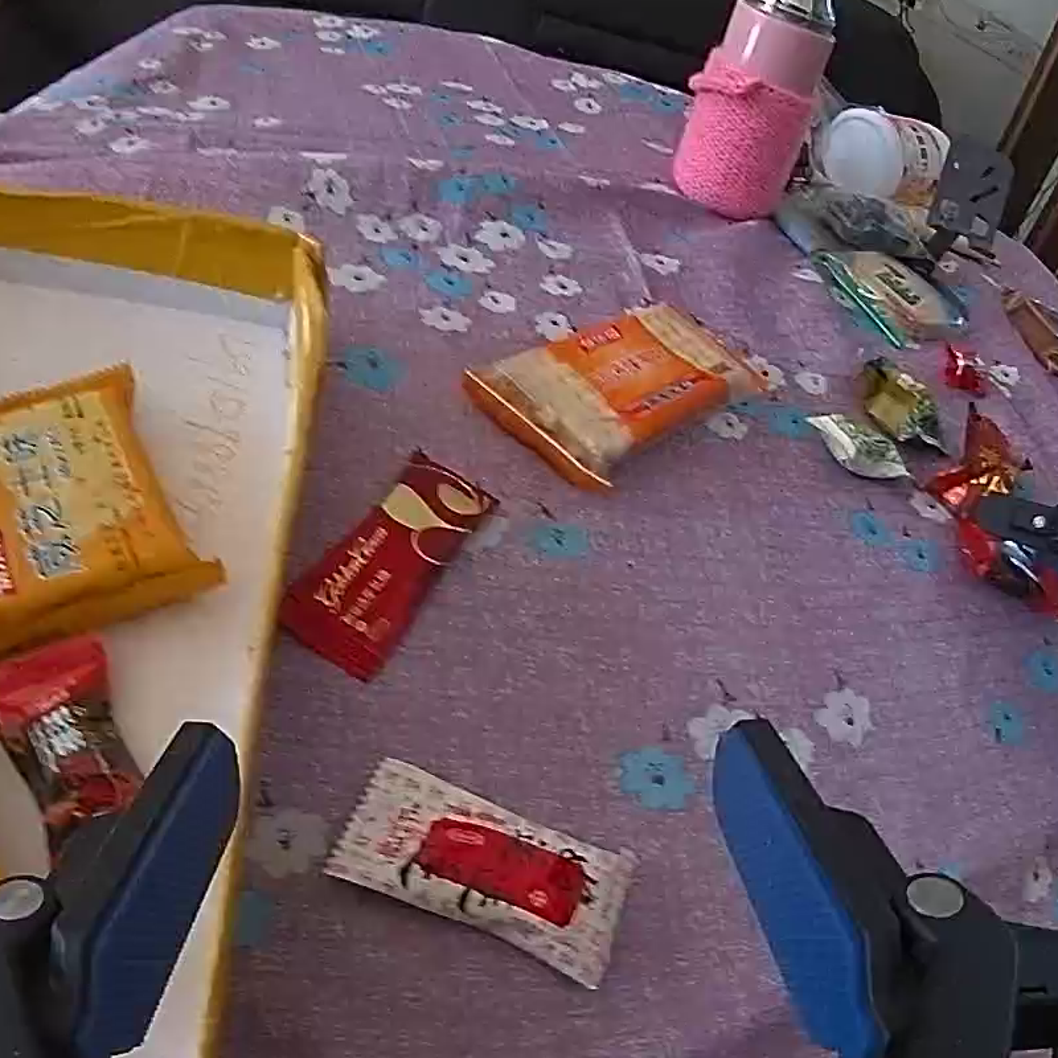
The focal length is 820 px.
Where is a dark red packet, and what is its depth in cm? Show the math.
Pixel: (389, 565)
Opposite edges: (347, 535), (429, 593)
Apparent size = √((429 − 347)² + (593 − 535)²) = 100 px
Actual size ≈ 3.1 cm
Distance = focal length × actual size ÷ apparent size = 820 × 3.1 ÷ 100 = 25.4 cm
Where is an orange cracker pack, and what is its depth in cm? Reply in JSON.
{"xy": [614, 393], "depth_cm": 31.4}
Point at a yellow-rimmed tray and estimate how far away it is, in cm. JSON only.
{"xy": [304, 393], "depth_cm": 23.9}
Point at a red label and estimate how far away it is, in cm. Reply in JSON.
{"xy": [482, 869], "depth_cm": 18.5}
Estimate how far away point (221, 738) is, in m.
0.107
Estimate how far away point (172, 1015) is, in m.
0.151
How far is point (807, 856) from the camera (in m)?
0.081
